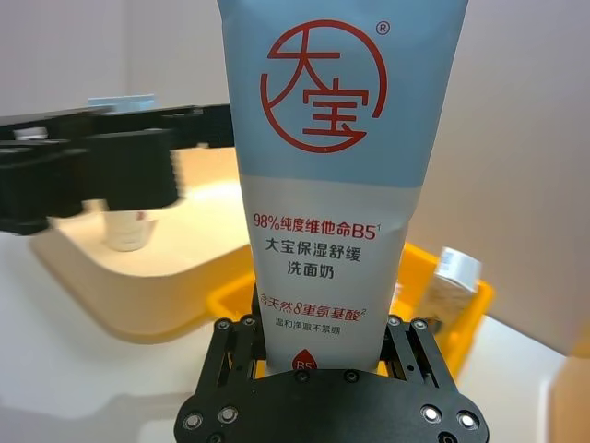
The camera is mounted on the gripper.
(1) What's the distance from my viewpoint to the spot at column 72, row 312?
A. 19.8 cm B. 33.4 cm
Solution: B.
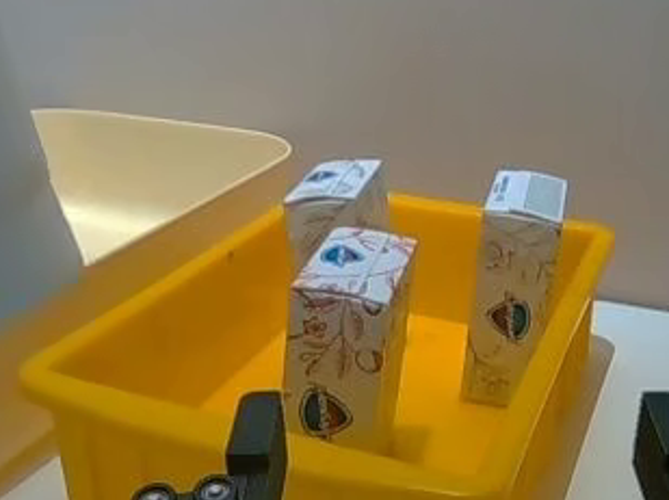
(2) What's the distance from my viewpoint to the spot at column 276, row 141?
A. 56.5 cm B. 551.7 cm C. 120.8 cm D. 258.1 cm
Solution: A.
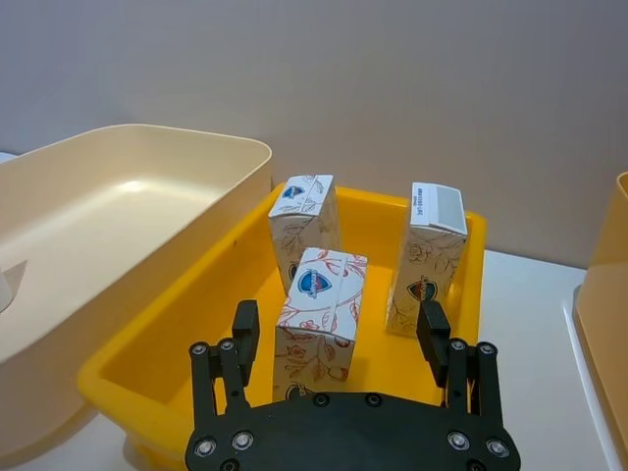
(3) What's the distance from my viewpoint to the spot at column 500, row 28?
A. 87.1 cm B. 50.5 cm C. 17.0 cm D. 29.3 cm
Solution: D.
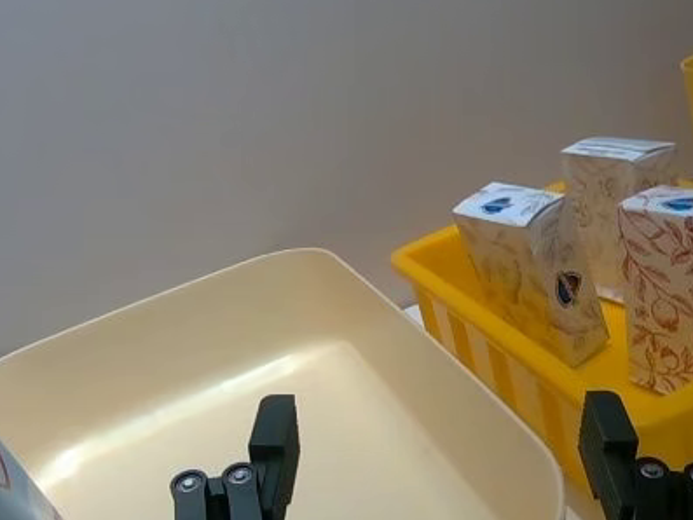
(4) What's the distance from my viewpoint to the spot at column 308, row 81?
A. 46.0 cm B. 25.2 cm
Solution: A.
